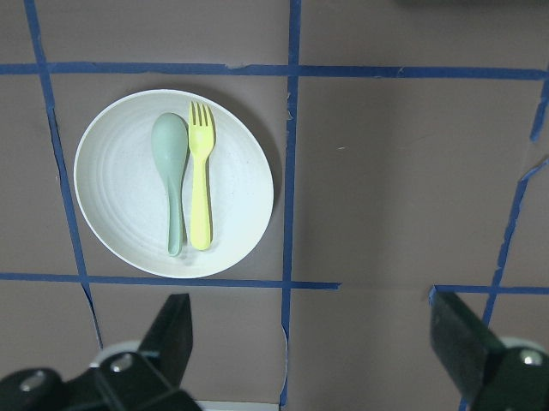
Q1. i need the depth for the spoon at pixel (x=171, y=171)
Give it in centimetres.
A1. 39.4

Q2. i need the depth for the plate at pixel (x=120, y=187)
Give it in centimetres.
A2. 41.6

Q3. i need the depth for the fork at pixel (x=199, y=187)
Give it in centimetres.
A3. 40.5

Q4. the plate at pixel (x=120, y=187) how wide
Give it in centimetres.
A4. 19.8

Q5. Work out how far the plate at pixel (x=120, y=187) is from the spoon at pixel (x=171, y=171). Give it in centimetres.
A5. 6.6

